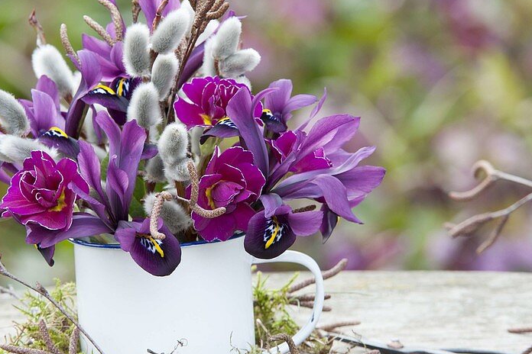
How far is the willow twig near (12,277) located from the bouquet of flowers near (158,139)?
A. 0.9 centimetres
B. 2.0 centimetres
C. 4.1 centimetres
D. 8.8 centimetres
D
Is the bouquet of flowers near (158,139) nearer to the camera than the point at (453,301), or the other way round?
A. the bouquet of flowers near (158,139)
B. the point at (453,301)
A
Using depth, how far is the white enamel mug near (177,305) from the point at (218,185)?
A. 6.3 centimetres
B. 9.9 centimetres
A
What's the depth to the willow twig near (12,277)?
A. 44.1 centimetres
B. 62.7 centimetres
B
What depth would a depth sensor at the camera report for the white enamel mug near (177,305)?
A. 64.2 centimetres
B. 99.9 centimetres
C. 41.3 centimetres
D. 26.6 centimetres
A
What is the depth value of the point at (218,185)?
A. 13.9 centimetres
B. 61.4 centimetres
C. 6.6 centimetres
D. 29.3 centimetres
B
